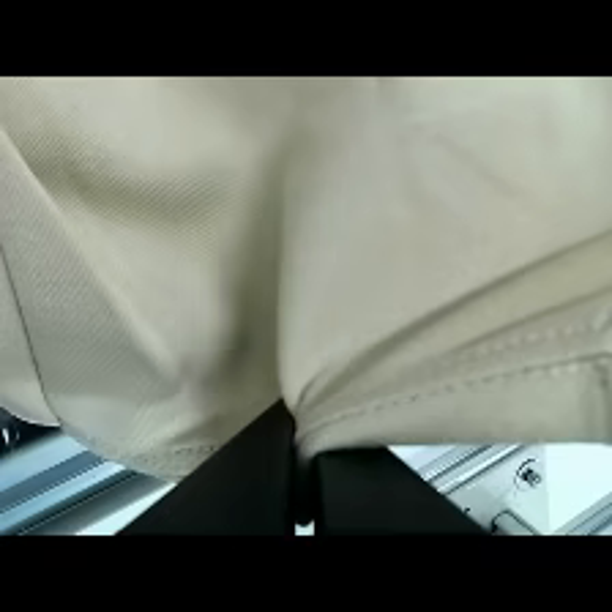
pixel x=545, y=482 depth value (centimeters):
40
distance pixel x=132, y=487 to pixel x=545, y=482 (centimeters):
26
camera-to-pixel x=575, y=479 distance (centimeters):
42
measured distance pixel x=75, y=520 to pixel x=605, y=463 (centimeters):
34
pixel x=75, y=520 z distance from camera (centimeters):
28
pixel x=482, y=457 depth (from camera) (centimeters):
37
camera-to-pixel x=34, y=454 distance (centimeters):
26
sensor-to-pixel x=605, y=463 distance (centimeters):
43
